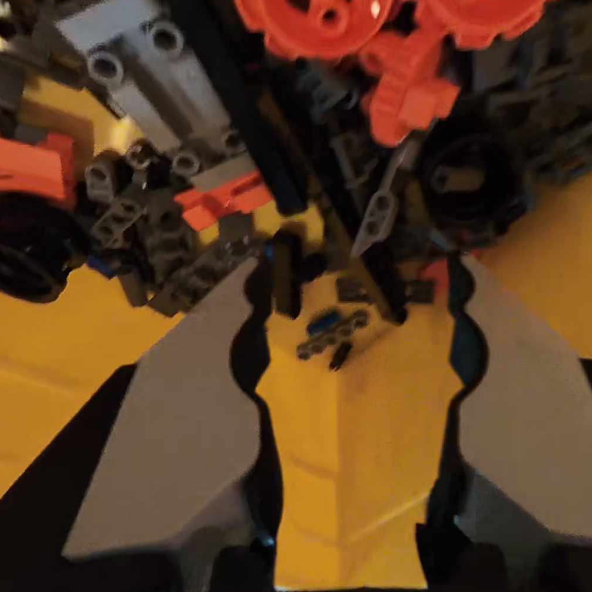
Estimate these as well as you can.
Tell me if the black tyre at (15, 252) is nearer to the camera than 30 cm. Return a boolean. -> true
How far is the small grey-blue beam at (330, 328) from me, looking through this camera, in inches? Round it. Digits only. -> 8
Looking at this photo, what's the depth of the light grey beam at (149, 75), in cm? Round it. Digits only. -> 13
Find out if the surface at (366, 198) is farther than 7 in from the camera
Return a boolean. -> false
